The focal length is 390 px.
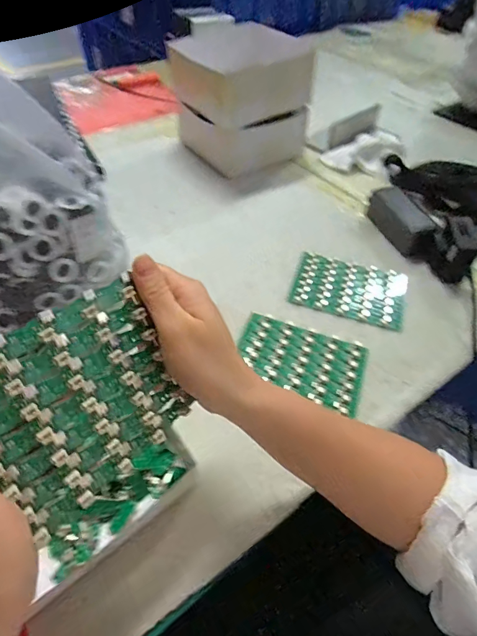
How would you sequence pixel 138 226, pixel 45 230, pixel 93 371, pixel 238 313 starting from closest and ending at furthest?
1. pixel 93 371
2. pixel 45 230
3. pixel 238 313
4. pixel 138 226

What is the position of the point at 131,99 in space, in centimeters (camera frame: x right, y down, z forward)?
(-27.3, -55.8, 100.0)

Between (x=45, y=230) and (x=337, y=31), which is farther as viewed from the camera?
(x=337, y=31)

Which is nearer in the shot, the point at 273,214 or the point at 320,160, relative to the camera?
the point at 273,214

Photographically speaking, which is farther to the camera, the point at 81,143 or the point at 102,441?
the point at 81,143

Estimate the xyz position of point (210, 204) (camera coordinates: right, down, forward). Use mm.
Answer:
(-50, -199, 688)

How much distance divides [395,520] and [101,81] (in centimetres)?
117.4

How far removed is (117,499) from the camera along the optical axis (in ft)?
1.212

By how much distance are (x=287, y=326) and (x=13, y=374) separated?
358mm

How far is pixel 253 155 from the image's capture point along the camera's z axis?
78.0cm

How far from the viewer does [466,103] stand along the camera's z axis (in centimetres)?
98.7

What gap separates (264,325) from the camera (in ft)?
1.696

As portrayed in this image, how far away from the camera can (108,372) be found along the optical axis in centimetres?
26.4

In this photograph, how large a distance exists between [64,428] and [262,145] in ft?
2.269

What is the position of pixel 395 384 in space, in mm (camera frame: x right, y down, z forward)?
(192, 82, 481)

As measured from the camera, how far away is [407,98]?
1022 mm

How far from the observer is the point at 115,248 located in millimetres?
496

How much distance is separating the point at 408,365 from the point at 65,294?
1.392 feet

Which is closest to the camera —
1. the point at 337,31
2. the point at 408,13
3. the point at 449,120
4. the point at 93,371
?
the point at 93,371

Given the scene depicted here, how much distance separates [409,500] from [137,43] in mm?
1916

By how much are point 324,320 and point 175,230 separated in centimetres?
28.2

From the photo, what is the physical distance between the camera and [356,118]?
827 millimetres

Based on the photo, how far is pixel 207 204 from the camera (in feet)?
2.264
